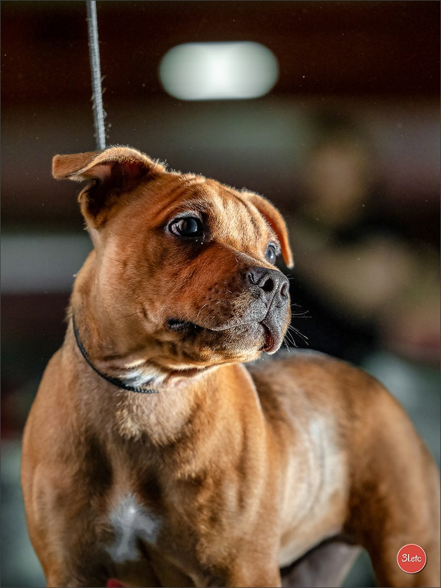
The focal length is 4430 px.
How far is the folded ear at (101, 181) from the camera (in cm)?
362.0
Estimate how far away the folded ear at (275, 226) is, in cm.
368.0
